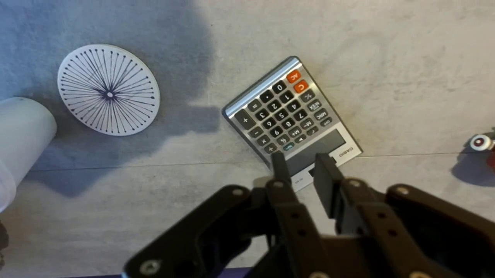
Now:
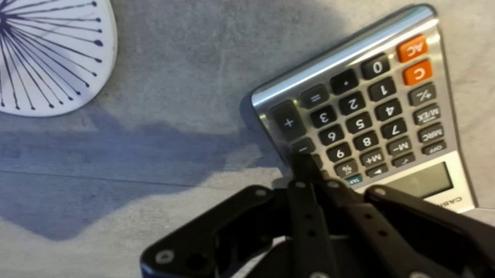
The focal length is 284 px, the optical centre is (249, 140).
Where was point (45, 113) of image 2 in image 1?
[130, 133]
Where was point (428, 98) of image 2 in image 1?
[311, 97]
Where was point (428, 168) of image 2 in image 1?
[328, 133]
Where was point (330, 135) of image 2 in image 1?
[268, 123]
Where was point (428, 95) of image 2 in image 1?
[310, 96]
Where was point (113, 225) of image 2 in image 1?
[166, 193]
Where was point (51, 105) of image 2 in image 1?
[133, 129]
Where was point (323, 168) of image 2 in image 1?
[270, 142]
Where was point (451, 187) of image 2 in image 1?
[345, 142]
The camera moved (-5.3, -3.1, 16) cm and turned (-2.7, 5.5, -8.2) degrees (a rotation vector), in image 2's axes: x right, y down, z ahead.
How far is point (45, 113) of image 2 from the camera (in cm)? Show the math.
In image 1: (130, 133)
Lens distortion: small
With the camera's turn undone = (130, 133) rotated by (2.7, -5.5, 8.2) degrees = (99, 99)
Shift in x = 99 - 45 = 54 px
Pixels from centre = 99 - 249 = -150 px
Depth = (focal length * move right - pixels from centre * move ahead) / shift = (284 * (-5.3) - (-150) * 16) / 54 = (-1505.2 - (-2400)) / 54 = 894.8 / 54 = 16.6 cm
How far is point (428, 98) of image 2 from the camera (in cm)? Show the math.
In image 1: (311, 97)
Lens distortion: small
With the camera's turn undone = (311, 97) rotated by (2.7, -5.5, 8.2) degrees = (290, 91)
Shift in x = 290 - 428 = -138 px
Pixels from centre = 290 - 249 = 41 px
Depth = (focal length * move right - pixels from centre * move ahead) / shift = (284 * (-5.3) - 41 * 16) / (-138) = (-1505.2 - 656) / (-138) = -2161.2 / (-138) = 15.7 cm
